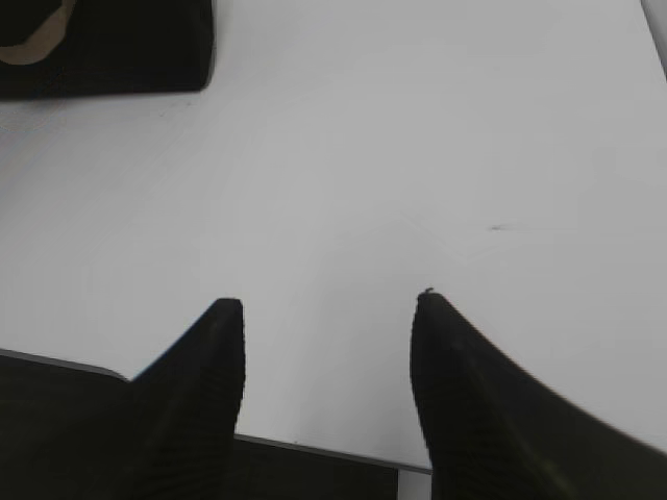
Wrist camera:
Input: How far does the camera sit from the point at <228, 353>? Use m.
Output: 0.099
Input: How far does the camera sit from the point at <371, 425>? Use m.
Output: 0.312
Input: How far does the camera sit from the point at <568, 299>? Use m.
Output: 0.358
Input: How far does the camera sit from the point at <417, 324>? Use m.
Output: 0.115
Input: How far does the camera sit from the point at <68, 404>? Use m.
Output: 0.315
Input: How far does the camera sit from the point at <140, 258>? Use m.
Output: 0.371
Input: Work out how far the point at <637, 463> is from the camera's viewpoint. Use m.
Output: 0.061
